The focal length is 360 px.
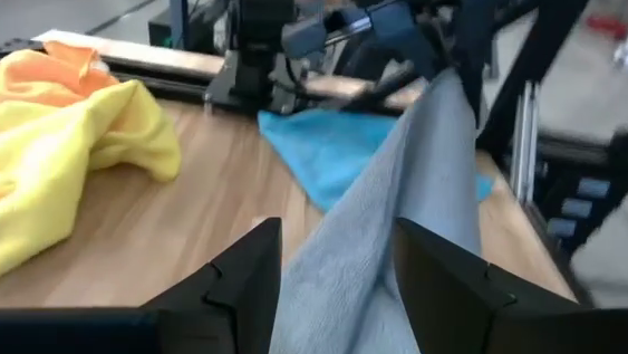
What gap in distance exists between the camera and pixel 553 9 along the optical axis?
0.421 meters

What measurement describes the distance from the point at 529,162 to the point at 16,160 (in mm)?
567

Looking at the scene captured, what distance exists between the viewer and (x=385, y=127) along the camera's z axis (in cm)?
49.8

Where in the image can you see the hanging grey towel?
(394, 211)

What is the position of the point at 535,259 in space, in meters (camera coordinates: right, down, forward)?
(0.230, 0.086, 0.376)

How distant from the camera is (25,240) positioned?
0.276 metres

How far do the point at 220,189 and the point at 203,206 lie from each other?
3.1cm

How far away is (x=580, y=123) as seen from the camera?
2743 millimetres

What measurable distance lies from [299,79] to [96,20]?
325.5 cm

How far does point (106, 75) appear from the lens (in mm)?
451

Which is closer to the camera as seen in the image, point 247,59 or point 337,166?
point 337,166

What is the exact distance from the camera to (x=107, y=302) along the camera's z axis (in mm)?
270

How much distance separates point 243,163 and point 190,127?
0.336 feet

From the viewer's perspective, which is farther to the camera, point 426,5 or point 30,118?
point 30,118

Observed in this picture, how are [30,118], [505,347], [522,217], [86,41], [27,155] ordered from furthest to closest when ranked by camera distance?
[86,41] → [522,217] → [30,118] → [27,155] → [505,347]

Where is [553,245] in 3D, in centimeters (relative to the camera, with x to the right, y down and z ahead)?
(26.1, 7.4, 39.4)

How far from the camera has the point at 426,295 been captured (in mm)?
83

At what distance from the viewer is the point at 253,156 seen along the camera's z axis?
44.6 cm
